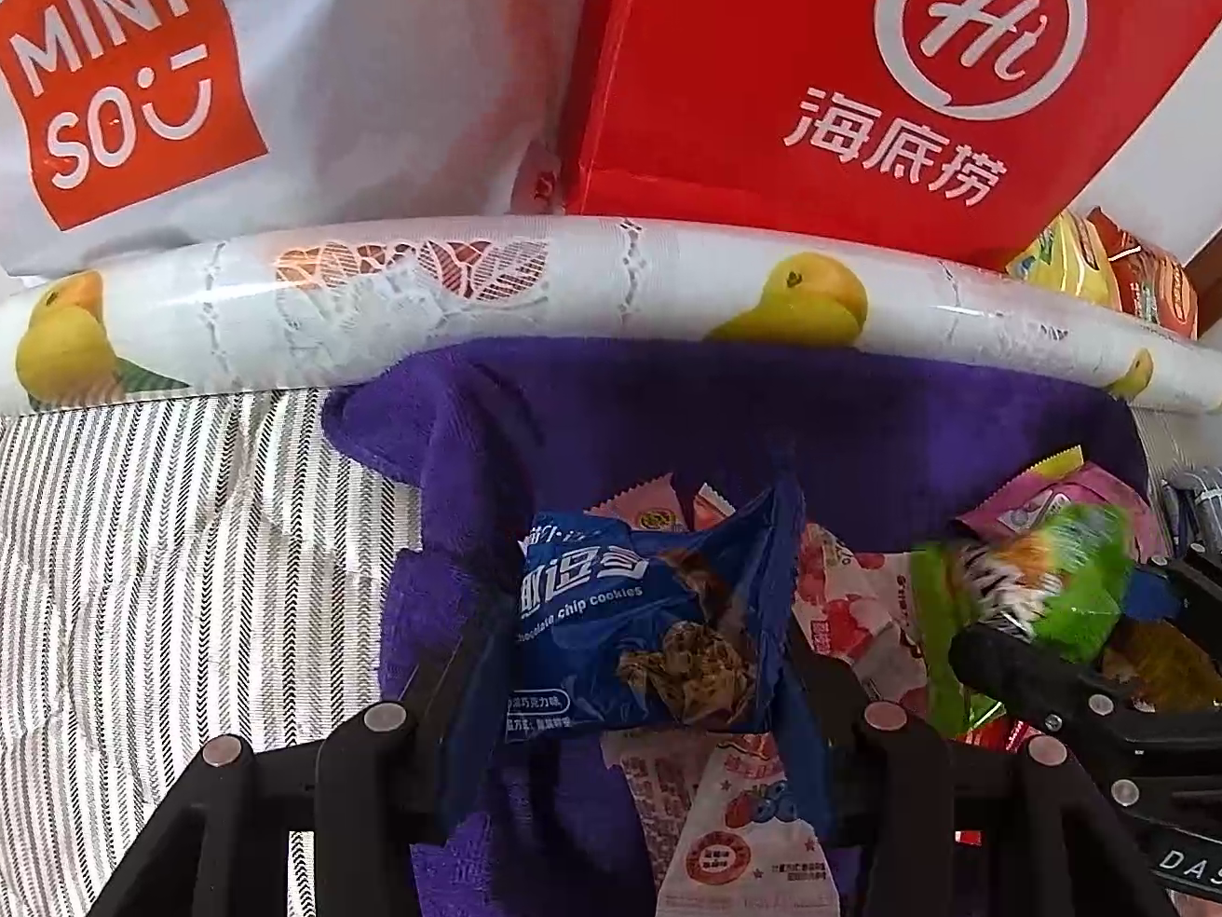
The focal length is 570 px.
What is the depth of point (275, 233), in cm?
13.1
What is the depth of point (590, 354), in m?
0.17
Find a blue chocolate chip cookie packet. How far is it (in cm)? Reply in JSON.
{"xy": [640, 627], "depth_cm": 10.5}
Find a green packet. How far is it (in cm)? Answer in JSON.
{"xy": [1053, 585], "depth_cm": 12.3}
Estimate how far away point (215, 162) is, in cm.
10.7
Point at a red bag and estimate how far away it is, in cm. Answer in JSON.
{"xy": [883, 30], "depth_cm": 12.6}
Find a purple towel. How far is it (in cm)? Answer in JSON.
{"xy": [536, 900], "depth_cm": 10.5}
